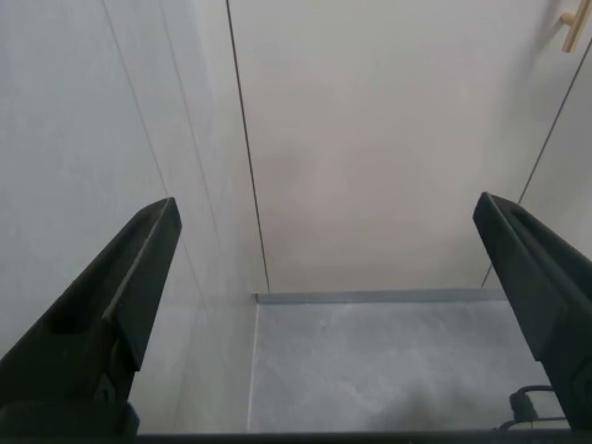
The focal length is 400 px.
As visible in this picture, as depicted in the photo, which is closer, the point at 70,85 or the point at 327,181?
the point at 70,85

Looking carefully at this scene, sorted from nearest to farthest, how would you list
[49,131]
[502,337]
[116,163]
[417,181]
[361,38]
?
[49,131], [116,163], [361,38], [417,181], [502,337]

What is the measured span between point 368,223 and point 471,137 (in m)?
0.192

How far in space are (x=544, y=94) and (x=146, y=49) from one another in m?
0.456

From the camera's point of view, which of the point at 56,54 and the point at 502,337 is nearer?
the point at 56,54

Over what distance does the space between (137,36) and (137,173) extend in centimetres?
8.6

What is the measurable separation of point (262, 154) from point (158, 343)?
0.298 metres

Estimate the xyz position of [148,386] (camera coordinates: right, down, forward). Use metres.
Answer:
(-0.101, 0.113, 0.275)

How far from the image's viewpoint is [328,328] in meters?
0.790

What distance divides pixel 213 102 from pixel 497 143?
368mm

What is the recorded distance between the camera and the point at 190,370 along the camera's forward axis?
362 millimetres

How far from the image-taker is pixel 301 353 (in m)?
0.753

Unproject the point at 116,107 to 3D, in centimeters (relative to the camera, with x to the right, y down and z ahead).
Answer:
(-10.1, -6.4, 22.8)

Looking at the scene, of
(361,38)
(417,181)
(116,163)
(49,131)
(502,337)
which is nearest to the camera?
(49,131)

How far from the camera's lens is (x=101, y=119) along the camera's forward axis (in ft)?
0.697

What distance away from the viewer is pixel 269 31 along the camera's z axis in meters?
0.420

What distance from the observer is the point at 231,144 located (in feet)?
1.679

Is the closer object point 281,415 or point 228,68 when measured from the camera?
point 228,68

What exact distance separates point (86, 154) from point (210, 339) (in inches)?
10.92

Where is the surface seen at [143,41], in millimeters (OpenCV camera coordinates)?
(-99, -117, 262)

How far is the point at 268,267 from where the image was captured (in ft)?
2.270

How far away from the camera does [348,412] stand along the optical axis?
0.677m

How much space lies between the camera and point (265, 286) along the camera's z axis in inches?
28.76
